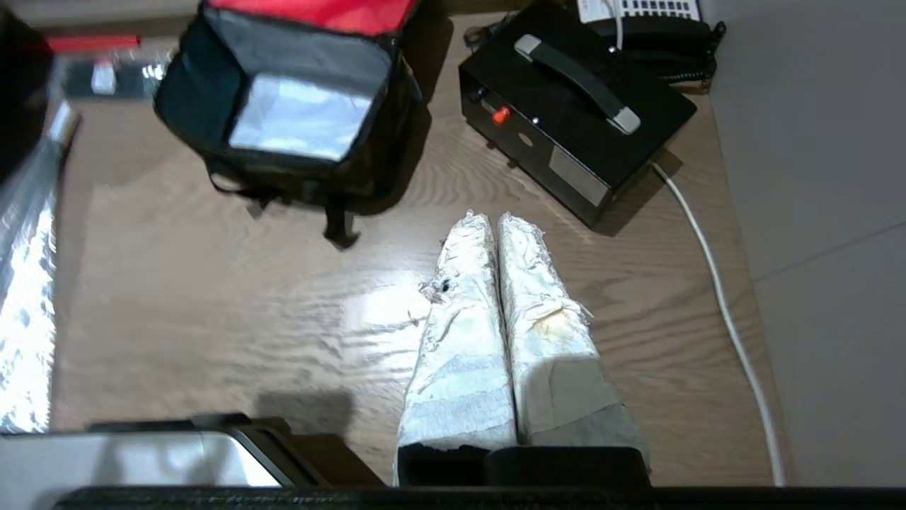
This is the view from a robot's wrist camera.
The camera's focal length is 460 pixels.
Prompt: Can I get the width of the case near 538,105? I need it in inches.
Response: 11 inches

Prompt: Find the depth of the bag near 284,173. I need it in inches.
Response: 24 inches

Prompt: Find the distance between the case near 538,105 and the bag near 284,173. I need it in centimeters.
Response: 36 centimeters

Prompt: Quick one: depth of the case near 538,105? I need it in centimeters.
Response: 61 centimeters

